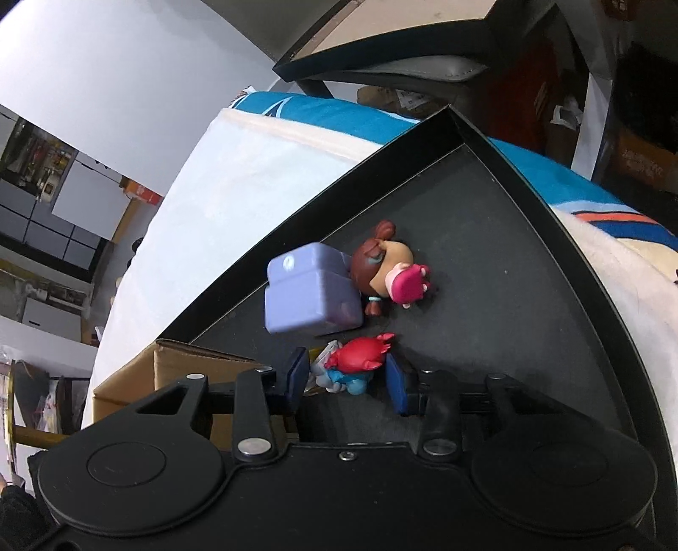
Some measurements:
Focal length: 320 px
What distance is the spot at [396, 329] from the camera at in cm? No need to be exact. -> 17
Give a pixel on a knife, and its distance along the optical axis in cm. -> No knife in this image.
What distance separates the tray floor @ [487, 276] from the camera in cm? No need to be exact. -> 15
